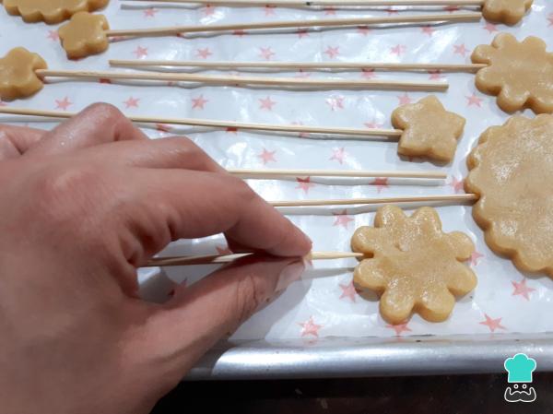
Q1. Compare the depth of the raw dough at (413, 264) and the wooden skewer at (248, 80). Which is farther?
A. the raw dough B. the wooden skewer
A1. B

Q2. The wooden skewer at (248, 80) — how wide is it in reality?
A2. 0.3 cm

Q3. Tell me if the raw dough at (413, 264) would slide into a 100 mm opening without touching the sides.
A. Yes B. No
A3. A

